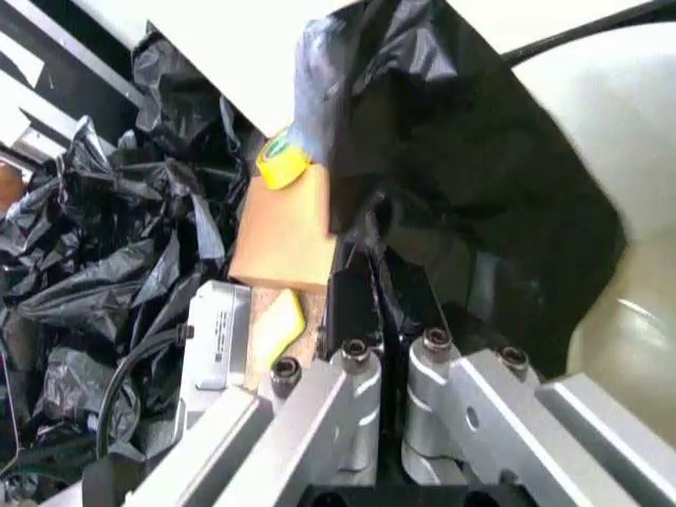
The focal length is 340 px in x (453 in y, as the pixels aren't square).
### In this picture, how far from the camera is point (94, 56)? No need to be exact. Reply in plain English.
Point (94, 56) sits 0.92 metres from the camera.

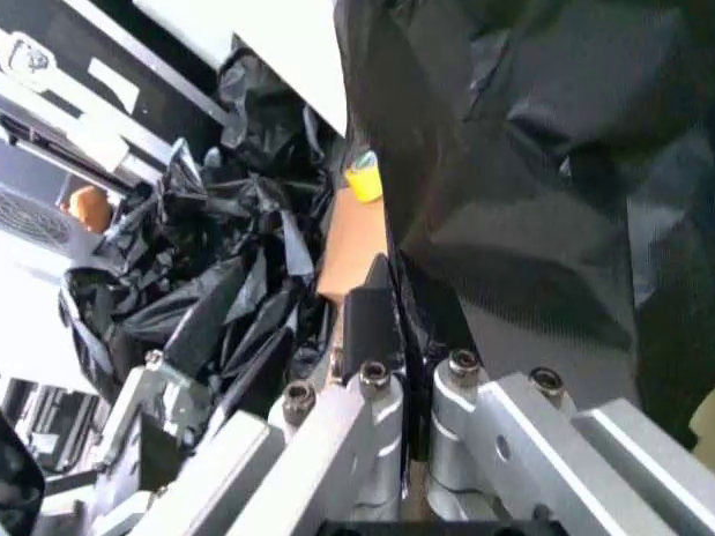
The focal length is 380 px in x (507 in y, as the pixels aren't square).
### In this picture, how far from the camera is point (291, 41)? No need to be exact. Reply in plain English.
Point (291, 41) sits 0.65 metres from the camera.

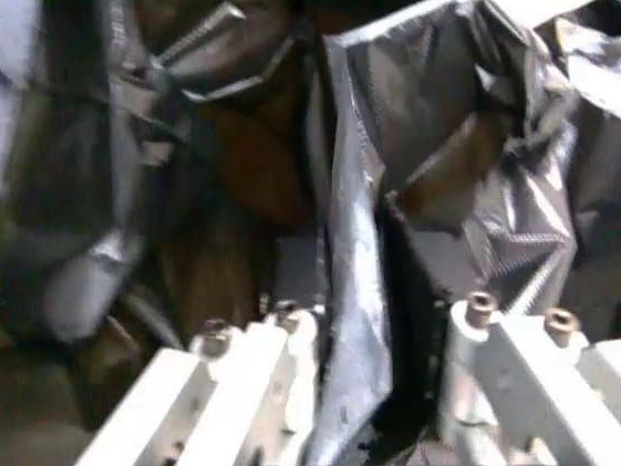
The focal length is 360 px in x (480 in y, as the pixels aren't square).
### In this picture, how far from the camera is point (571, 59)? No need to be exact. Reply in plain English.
Point (571, 59) sits 0.23 metres from the camera.

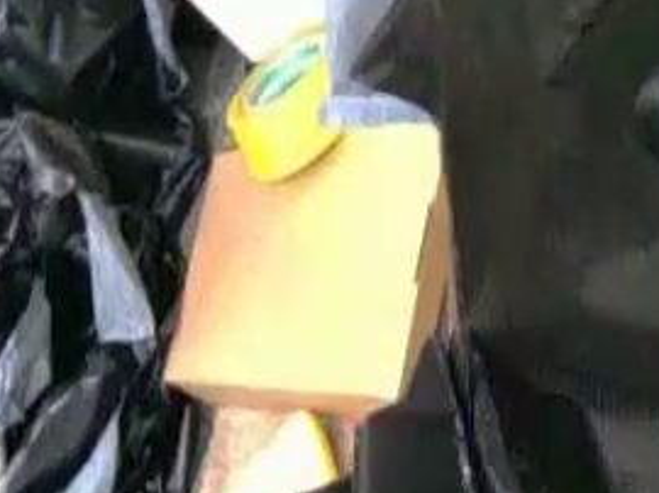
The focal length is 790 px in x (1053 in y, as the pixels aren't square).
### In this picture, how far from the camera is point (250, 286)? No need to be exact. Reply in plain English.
Point (250, 286) sits 0.70 metres from the camera.

